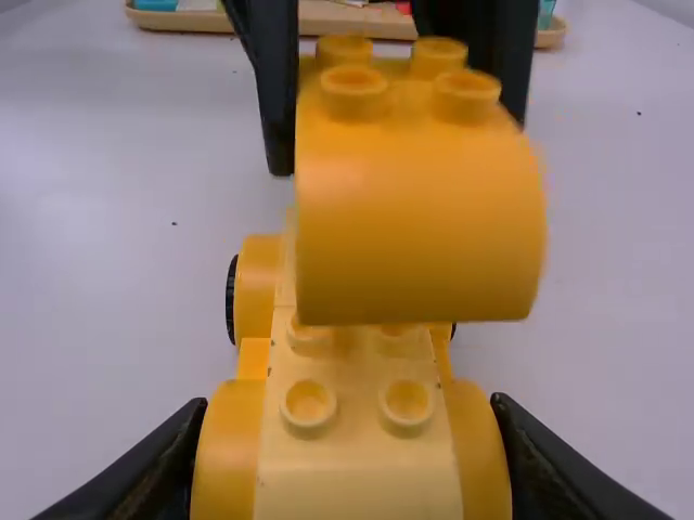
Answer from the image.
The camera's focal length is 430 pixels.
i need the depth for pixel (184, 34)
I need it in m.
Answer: I'd estimate 0.345 m.
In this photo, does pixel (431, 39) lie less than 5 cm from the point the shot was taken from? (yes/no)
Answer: no
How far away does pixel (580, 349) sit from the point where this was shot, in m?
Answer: 0.132 m.
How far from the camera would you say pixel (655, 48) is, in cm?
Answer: Pixel (655, 48) sits about 37.8 cm away.
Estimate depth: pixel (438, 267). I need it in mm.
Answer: Pixel (438, 267) sits about 51 mm away.
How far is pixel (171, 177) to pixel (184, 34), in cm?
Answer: Around 22.1 cm.
